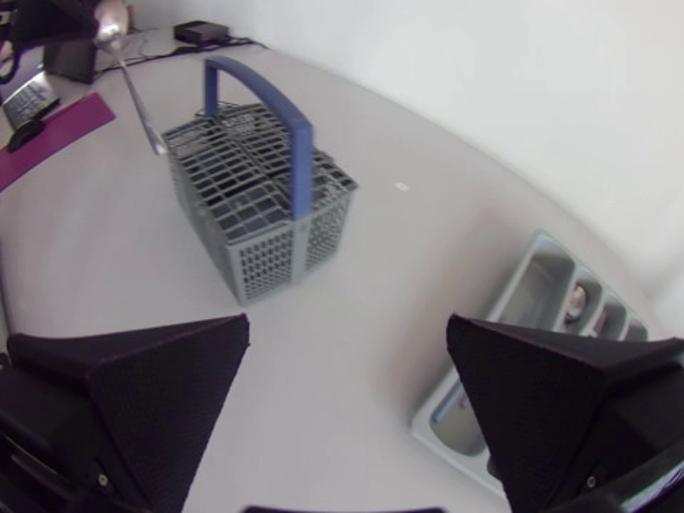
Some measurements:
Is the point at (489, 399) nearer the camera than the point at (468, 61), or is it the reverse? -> the point at (489, 399)
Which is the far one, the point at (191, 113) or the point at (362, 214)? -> the point at (191, 113)
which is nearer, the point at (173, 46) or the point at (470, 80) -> the point at (470, 80)
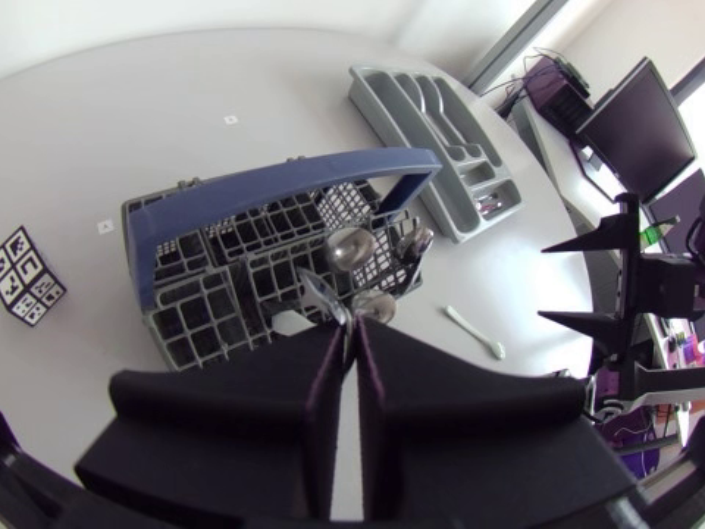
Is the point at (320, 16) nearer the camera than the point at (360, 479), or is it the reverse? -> the point at (360, 479)
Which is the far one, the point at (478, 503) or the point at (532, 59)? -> the point at (532, 59)
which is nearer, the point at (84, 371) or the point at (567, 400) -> the point at (567, 400)
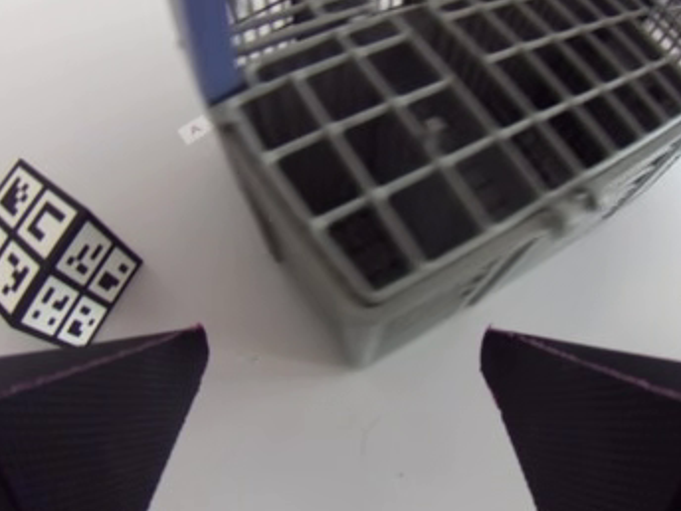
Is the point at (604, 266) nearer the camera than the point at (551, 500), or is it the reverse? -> the point at (551, 500)
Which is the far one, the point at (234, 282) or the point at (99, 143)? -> the point at (99, 143)
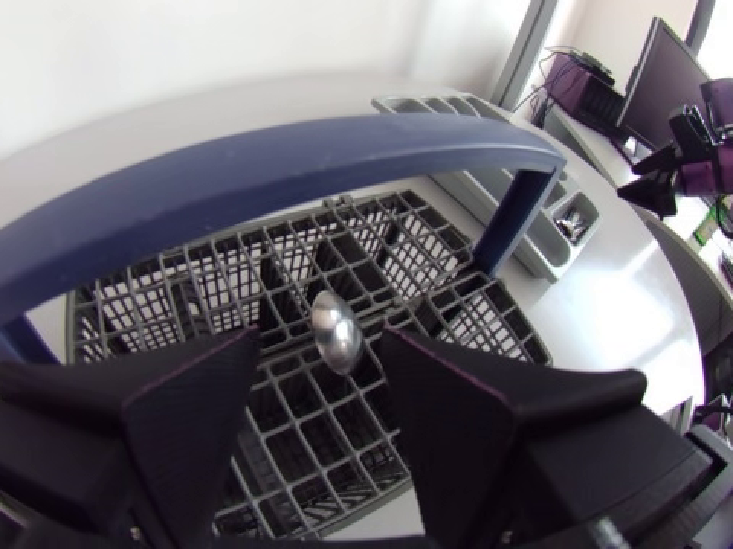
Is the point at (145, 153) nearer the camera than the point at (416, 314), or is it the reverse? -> the point at (416, 314)
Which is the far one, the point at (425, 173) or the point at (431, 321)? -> the point at (431, 321)
